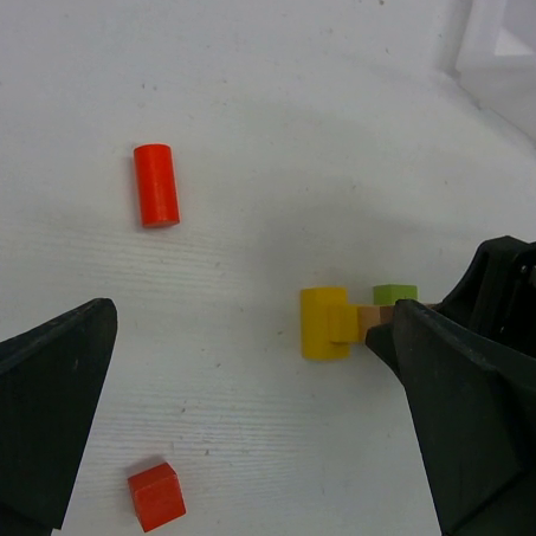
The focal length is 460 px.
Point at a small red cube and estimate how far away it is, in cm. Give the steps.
Location: (155, 489)
Opposite edges: (135, 505), (179, 487)
Apparent span = √((179 - 135)² + (505 - 487)²) = 48 px
True span ≈ 2.5 cm
Depth = focal length × true span / apparent span = 460 × 2.5 / 48 = 24.0 cm
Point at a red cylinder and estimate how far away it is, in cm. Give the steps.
Location: (155, 178)
Opposite edges: (151, 144), (161, 226)
Apparent span = √((161 - 151)² + (226 - 144)²) = 83 px
True span ≈ 5.2 cm
Depth = focal length × true span / apparent span = 460 × 5.2 / 83 = 28.8 cm
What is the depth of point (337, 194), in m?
0.368
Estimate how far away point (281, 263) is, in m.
0.339
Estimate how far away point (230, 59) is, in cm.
34.3
